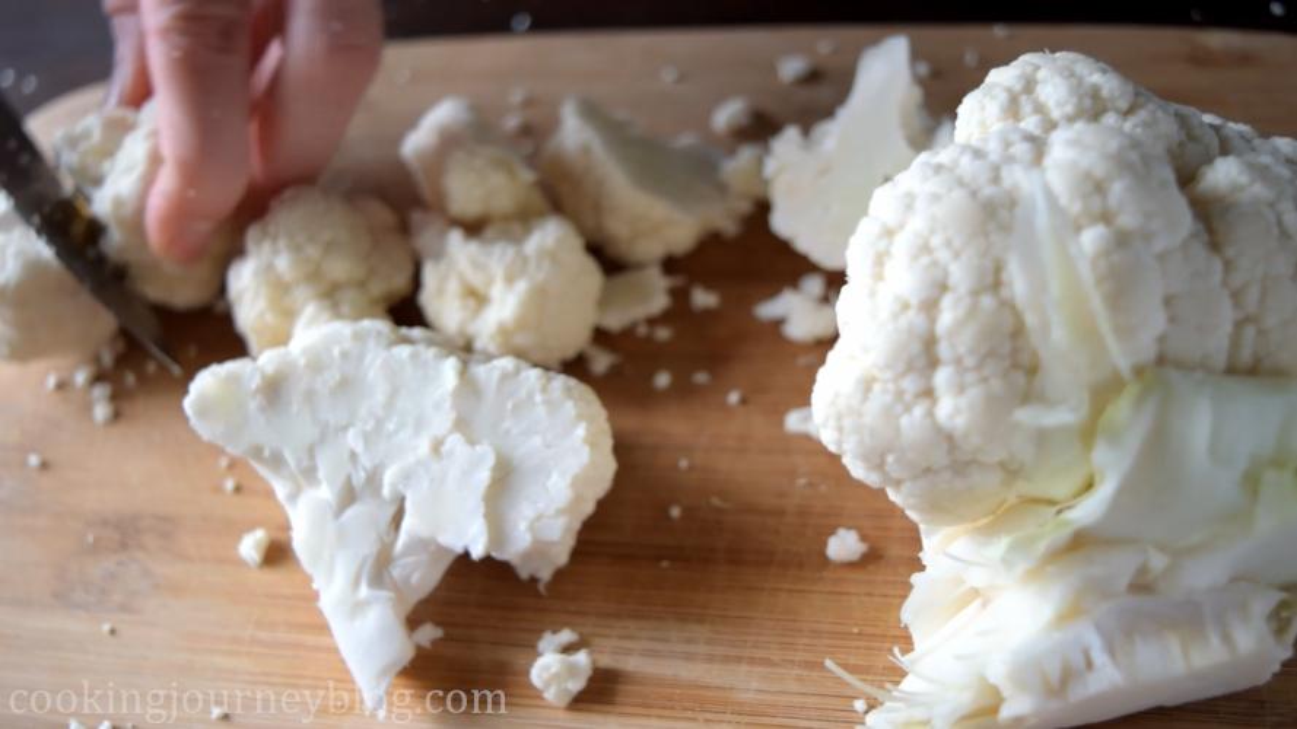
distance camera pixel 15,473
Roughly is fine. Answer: roughly 44cm
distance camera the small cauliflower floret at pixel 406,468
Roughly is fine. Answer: roughly 40cm
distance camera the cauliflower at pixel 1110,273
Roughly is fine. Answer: roughly 34cm
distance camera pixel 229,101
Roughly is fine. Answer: roughly 43cm
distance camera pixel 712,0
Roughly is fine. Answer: roughly 53cm
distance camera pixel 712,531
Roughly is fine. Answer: roughly 41cm
